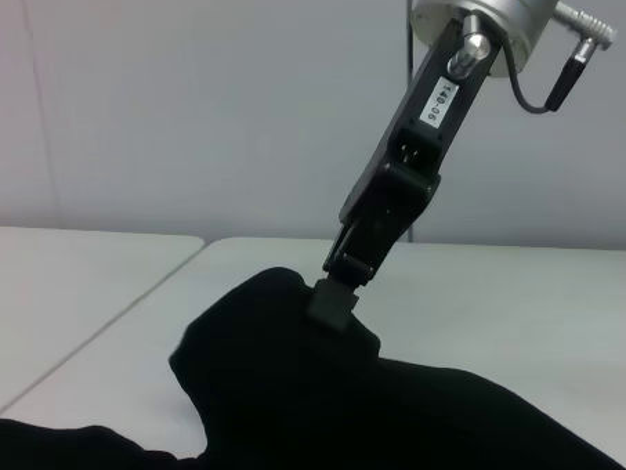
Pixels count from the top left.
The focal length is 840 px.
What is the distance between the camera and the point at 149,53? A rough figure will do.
77 cm
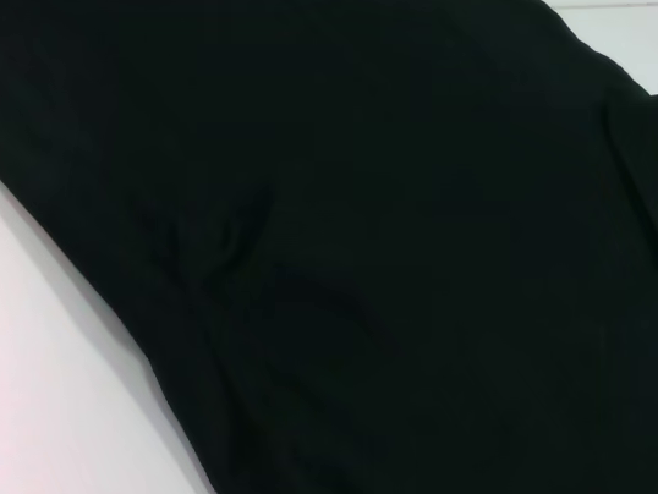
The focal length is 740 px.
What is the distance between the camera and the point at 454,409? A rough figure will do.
28 cm
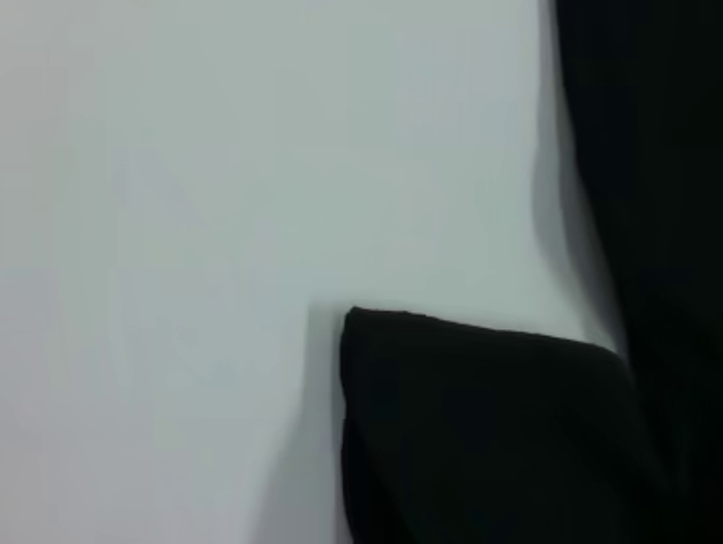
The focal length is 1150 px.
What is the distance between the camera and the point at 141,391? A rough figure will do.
22 cm
